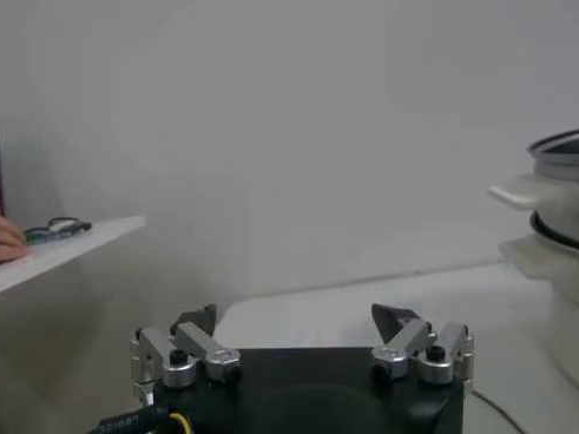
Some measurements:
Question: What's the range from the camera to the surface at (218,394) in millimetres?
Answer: 144

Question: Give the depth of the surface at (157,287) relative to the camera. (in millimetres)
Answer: 777

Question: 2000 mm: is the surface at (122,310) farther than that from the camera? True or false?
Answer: false

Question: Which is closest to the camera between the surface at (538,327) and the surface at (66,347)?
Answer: surface at (538,327)

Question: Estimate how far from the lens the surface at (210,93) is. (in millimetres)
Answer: 683

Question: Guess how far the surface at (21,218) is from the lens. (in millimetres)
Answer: 786

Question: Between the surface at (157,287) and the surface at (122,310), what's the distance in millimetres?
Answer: 103

